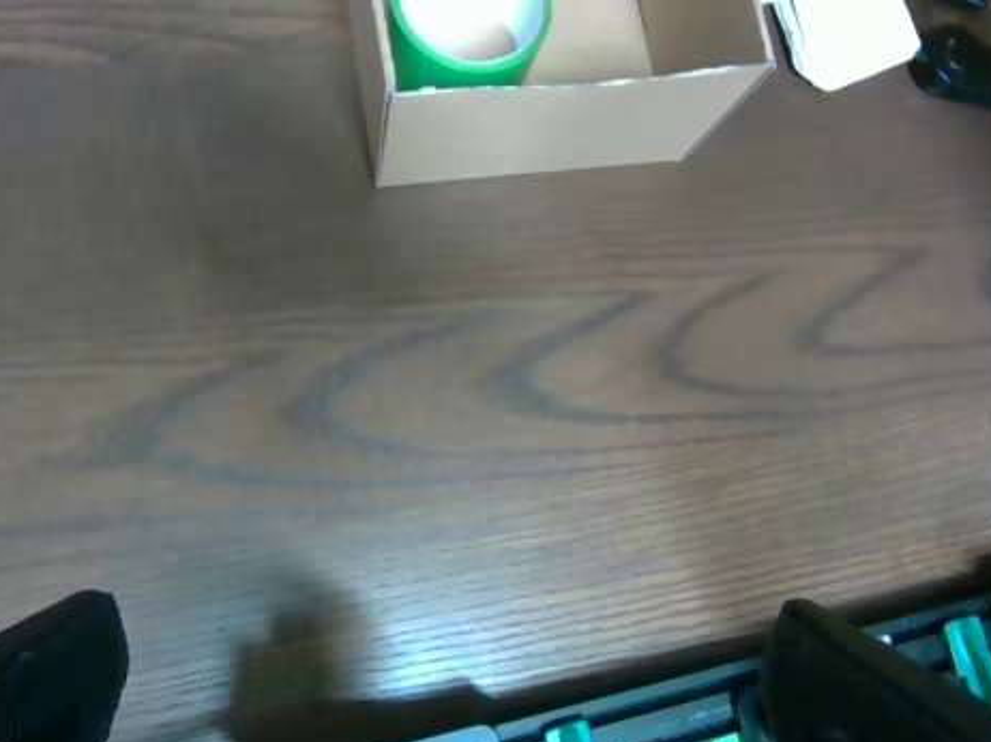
<question>Sideways adjustment for the green tape roll at 475,39 (centimeters)? Roughly is fine. Use a full sentence.</question>
<answer>The TCP must translate sideways to align with the green tape roll at 475,39, by 2 cm right.</answer>
<question>Lateral offset direction of the box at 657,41 relative to the TCP: left or right? Use a full sentence.</question>
<answer>The box is positioned to the gripper's right.</answer>
<question>Find the distance between the green tape roll at 475,39 and the camera. Report lengths in centimeters. Roughly is fine. Use a full sentence.</question>
<answer>Seen from the camera, the green tape roll at 475,39 lies at a depth of 42 cm.</answer>
